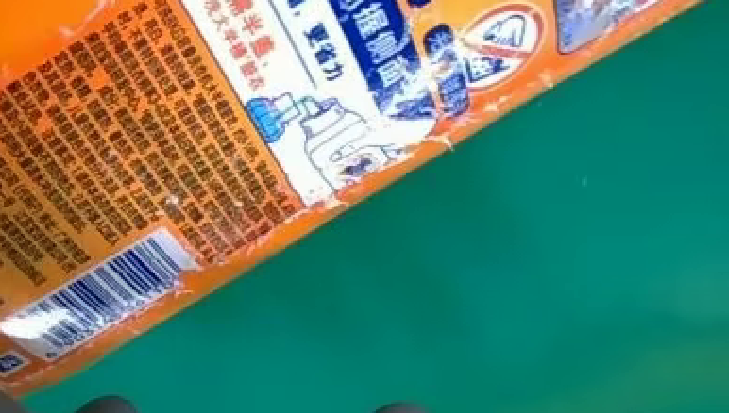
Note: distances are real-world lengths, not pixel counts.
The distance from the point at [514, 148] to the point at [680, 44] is 4.7 cm.
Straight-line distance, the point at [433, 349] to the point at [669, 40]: 10.1 cm.
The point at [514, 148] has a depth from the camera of 21.6 cm.
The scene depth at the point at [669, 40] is 21.4 cm.
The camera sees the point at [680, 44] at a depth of 21.5 cm.
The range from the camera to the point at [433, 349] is 23.9 cm.
